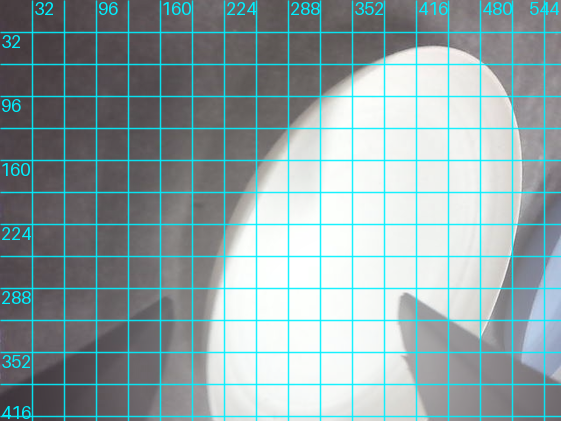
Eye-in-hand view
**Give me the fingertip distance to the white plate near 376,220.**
88 millimeters

